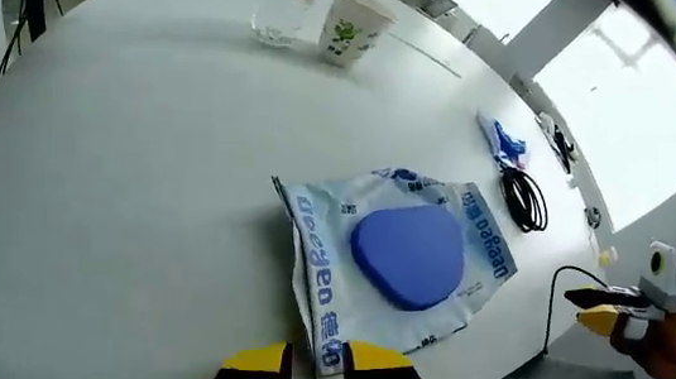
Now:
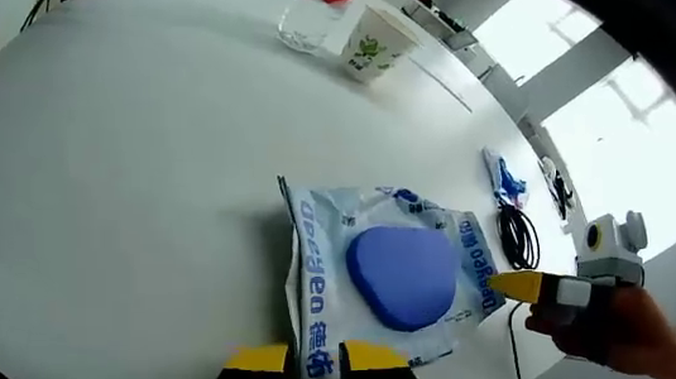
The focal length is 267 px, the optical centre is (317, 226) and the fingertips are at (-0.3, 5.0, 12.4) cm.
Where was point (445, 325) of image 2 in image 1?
[457, 300]
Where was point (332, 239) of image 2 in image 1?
[334, 229]
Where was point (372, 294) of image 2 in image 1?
[380, 279]
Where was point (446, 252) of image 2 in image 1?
[451, 226]
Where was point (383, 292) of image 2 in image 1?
[391, 275]
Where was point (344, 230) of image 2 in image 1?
[345, 219]
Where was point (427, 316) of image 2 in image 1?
[438, 293]
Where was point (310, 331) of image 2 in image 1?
[321, 322]
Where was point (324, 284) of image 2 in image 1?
[330, 275]
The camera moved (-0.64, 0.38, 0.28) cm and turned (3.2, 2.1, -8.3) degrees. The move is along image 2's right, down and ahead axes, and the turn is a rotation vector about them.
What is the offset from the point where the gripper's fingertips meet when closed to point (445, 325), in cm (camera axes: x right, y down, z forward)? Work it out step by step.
Same point in image 1: (457, 300)
Lens distortion: too large to triangulate
Depth ≈ 17.9 cm
Right of the camera ≈ 9.8 cm
Down from the camera ≈ 7.6 cm
From the fingertips = (right, down, depth) − fingertips = (9.8, 7.6, 17.9) − (-0.3, 5.0, 12.4) = (10.1, 2.6, 5.5) cm
Between the fingers? no
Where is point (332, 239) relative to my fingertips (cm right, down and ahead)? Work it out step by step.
Same point in image 1: (334, 229)
Lens distortion: too large to triangulate
Depth ≈ 15.7 cm
Right of the camera = (x − centre x) × depth ÷ focal length = (332 − 317) × 15.7 ÷ 267 = 0.9 cm
Down from the camera = (y − centre y) × depth ÷ focal length = (239 − 226) × 15.7 ÷ 267 = 0.8 cm
From the fingertips = (right, down, depth) − fingertips = (0.9, 0.8, 15.7) − (-0.3, 5.0, 12.4) = (1.2, -4.2, 3.3) cm
Between the fingers? no
